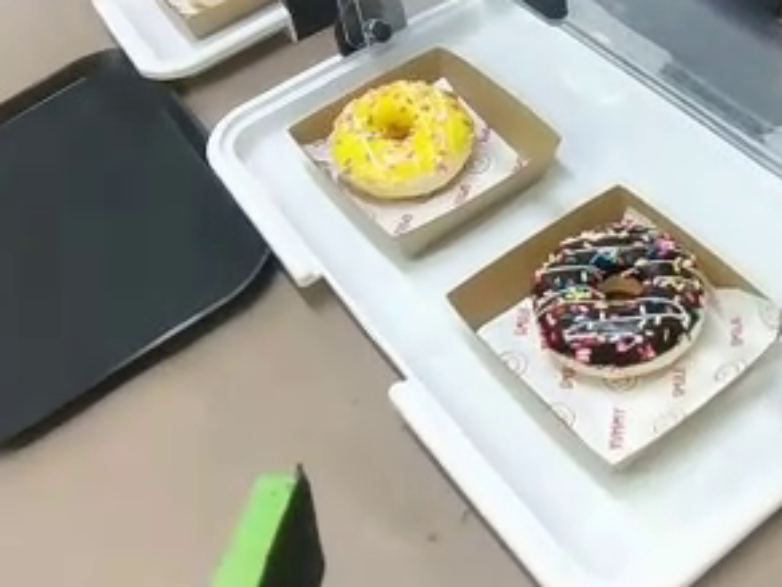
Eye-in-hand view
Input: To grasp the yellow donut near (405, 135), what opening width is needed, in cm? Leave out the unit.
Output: 9.3
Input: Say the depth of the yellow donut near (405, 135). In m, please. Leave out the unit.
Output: 0.644
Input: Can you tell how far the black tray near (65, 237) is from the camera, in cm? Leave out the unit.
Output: 64.3
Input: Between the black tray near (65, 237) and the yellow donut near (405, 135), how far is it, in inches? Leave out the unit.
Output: 10.3
